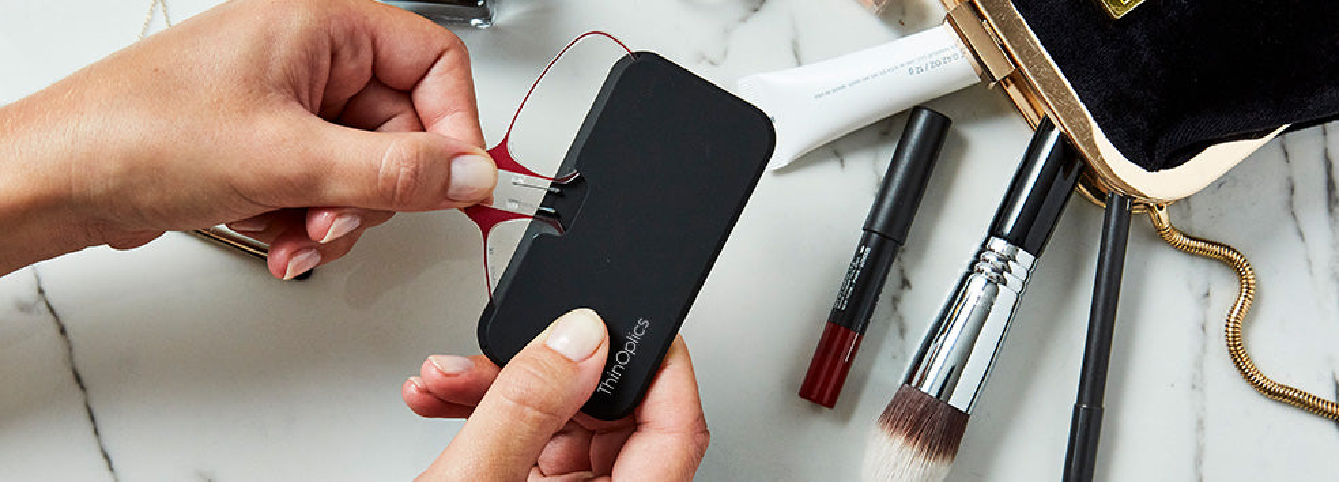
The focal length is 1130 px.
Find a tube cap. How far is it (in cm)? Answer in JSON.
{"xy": [908, 174], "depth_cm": 41.0}
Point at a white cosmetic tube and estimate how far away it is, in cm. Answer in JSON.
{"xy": [856, 90], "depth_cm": 41.4}
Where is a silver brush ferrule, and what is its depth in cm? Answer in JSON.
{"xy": [972, 326], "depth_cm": 39.1}
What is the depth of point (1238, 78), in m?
0.382
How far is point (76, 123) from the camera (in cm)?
35.0
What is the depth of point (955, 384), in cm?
39.1
